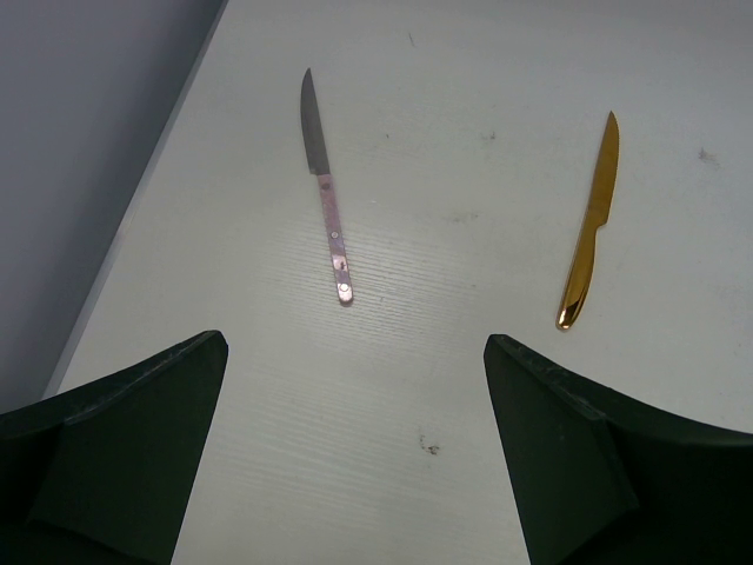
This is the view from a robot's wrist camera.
Find the distance between the gold knife at column 588, row 241 and the camera. -> 37.9 centimetres or so.
Find the distance between the pink-handled knife at column 327, row 218 and the camera. -> 38.6 centimetres or so.
In this picture, the pink-handled knife at column 327, row 218 is left of the gripper or right? -> Left.
